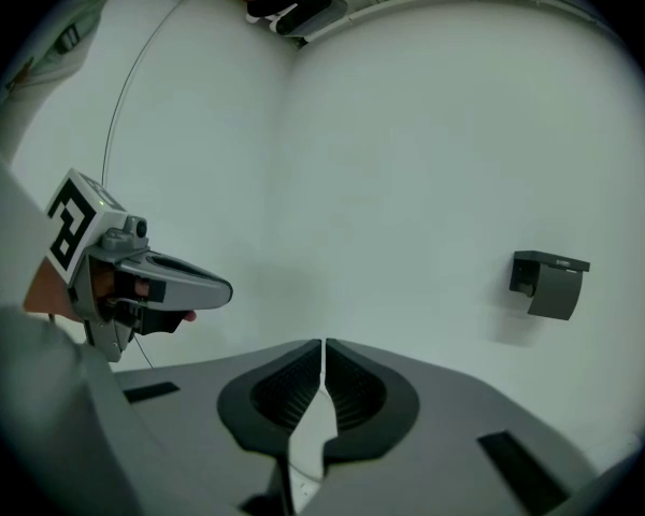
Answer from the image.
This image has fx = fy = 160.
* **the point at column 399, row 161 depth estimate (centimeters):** 43.4
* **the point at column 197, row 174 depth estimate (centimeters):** 57.3
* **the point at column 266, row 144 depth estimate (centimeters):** 80.3
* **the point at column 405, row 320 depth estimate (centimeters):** 42.9
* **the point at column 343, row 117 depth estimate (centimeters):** 55.2
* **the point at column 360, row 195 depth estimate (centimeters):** 52.1
